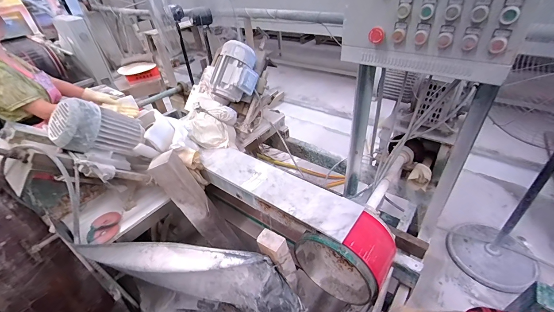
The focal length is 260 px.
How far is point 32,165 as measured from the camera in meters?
0.694

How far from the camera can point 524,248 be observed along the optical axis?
53.88 inches

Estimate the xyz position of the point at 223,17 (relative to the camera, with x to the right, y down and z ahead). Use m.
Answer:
(-0.471, -1.207, 2.318)

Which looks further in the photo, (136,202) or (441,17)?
(136,202)

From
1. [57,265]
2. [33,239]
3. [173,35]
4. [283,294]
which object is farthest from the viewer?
[173,35]

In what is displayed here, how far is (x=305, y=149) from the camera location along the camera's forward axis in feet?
5.018

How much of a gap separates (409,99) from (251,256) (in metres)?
0.906

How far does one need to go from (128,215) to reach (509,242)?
6.032 feet

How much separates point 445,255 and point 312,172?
95.9 cm

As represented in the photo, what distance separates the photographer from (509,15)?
494 mm

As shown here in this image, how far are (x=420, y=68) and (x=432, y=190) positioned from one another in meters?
0.758

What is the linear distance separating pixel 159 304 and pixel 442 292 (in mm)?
1360

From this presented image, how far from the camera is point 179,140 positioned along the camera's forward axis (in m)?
0.931

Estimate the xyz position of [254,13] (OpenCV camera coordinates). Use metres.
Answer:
(-0.190, -1.212, 2.254)

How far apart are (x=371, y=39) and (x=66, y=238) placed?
1.058 metres

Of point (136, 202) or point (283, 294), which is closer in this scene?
point (283, 294)

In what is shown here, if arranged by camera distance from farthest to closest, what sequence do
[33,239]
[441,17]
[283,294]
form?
1. [33,239]
2. [283,294]
3. [441,17]

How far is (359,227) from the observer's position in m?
0.744

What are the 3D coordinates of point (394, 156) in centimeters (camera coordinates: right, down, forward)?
(45.1, 0.3, 101.1)

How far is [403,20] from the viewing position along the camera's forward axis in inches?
24.01

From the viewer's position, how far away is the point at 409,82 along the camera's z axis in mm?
1083

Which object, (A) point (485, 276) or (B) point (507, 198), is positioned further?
(B) point (507, 198)

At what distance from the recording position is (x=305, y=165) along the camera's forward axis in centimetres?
200.8
